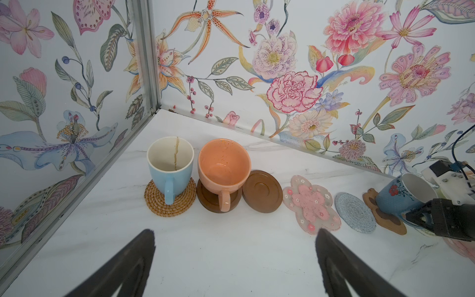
<question>Give the straight-line distance between the rattan coaster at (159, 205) and the tool tip. Measure in centimetres.</question>
<answer>My estimate: 30.3 centimeters.</answer>
<question>How far away from the fingertips is the peach cup, in centimetres?</question>
<answer>The fingertips are 33.8 centimeters from the peach cup.</answer>
<question>Looking at this frame, should the TCP go left to align with the dark brown disc? Return a boolean.</question>
<answer>True</answer>
<question>Compute the distance along the gripper's forward axis from the finger tips to the dark brown disc. Measure in centimetres.</question>
<answer>About 21.4 centimeters.</answer>
